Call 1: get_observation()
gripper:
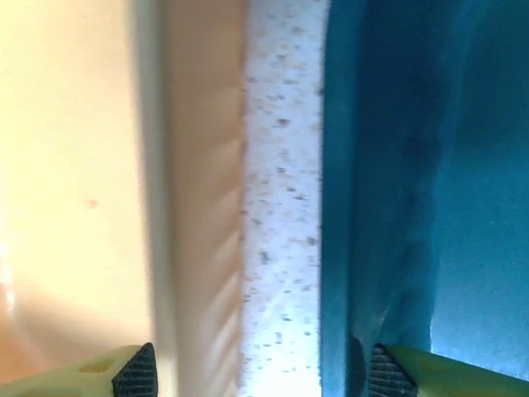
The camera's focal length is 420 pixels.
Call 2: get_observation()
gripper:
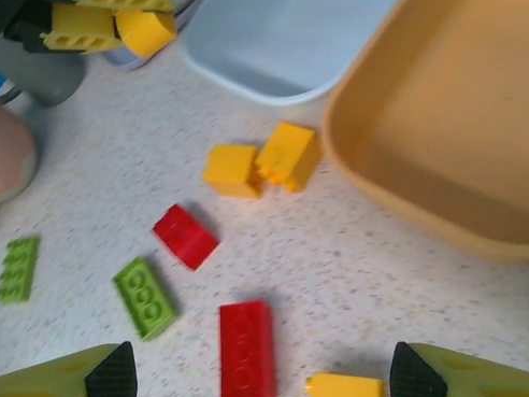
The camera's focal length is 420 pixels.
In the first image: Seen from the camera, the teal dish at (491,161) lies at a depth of 117 millimetres.
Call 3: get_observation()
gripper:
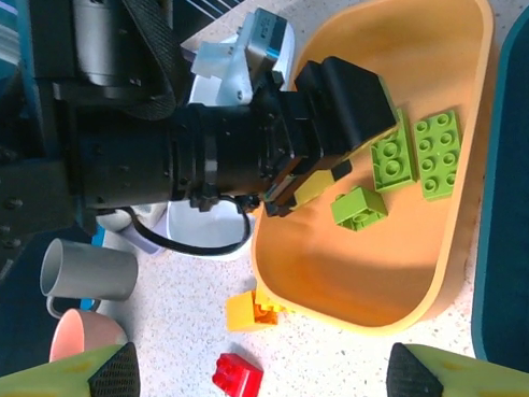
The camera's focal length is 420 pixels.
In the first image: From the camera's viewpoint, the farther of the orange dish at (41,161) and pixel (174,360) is the orange dish at (41,161).
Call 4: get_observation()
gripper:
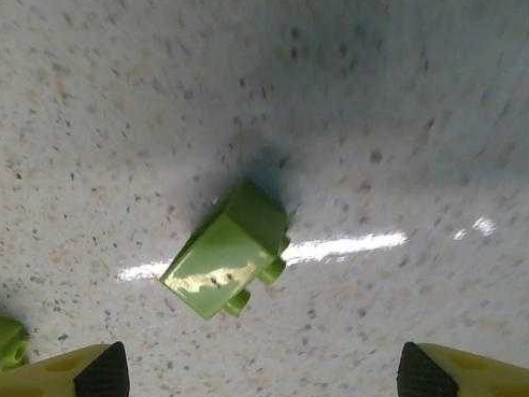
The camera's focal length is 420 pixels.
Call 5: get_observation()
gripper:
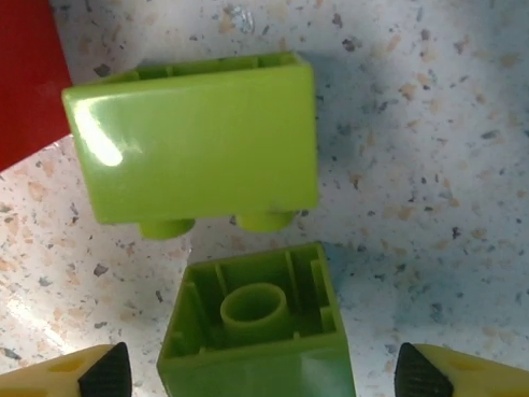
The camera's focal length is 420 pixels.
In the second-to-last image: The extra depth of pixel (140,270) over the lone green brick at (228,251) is 44 millimetres.
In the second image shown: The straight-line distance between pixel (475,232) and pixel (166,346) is 233 millimetres.
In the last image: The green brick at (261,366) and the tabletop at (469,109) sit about 63 millimetres from each other.
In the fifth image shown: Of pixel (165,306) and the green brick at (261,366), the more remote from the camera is pixel (165,306).
